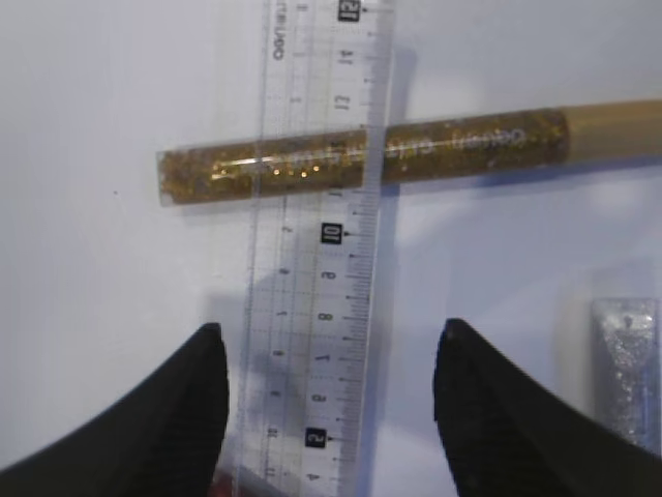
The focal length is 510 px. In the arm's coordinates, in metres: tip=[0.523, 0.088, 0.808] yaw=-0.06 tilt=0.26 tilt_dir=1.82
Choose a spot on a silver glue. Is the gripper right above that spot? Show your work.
Silver glue: pixel (626, 362)
Spot straight below the gripper: (328, 334)
Offset right in the image: about 0.072 m
Offset up in the image: about -0.007 m
Image right, in the arm's axes = (cos(yaw), sin(yaw)) = (cos(-0.06), sin(-0.06)) = (0.998, -0.060)
Image up, in the arm's axes = (-sin(yaw), cos(yaw)) = (0.060, 0.998)
Move = offset right * image right + offset up * image up = 0.072 * (0.998, -0.060) + (-0.007) * (0.060, 0.998) = (0.071, -0.011) m
Target = tip + move = (0.523, 0.088) + (0.071, -0.011) = (0.594, 0.077) m
Length of the move = sqrt(0.071^2 + (-0.011)^2) = 0.072 m
Lined up (within 0.02 m)? 0.072 >= 0.02, so no
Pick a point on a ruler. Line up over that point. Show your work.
Ruler: pixel (322, 260)
Spot straight below the gripper: (328, 334)
Offset right in the image: about -0.002 m
Offset up in the image: about 0.018 m
Image right, in the arm's axes = (cos(yaw), sin(yaw)) = (cos(-0.06), sin(-0.06)) = (0.998, -0.060)
Image up, in the arm's axes = (-sin(yaw), cos(yaw)) = (0.060, 0.998)
Move = offset right * image right + offset up * image up = -0.002 * (0.998, -0.060) + 0.018 * (0.060, 0.998) = (-0.001, 0.018) m
Target = tip + move = (0.523, 0.088) + (-0.001, 0.018) = (0.522, 0.106) m
Length of the move = sqrt((-0.001)^2 + 0.018^2) = 0.018 m
Lined up to begin with (within 0.02 m)? 0.018 < 0.02, so yes
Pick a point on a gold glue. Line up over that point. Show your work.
Gold glue: pixel (362, 155)
Spot straight below the gripper: (328, 334)
Offset right in the image: about 0.007 m
Offset up in the image: about 0.043 m
Image right, in the arm's axes = (cos(yaw), sin(yaw)) = (cos(-0.06), sin(-0.06)) = (0.998, -0.060)
Image up, in the arm's axes = (-sin(yaw), cos(yaw)) = (0.060, 0.998)
Move = offset right * image right + offset up * image up = 0.007 * (0.998, -0.060) + 0.043 * (0.060, 0.998) = (0.010, 0.042) m
Target = tip + move = (0.523, 0.088) + (0.010, 0.042) = (0.533, 0.130) m
Length of the move = sqrt(0.010^2 + 0.042^2) = 0.043 m
Lined up to begin with (within 0.02 m)? 0.043 >= 0.02, so no
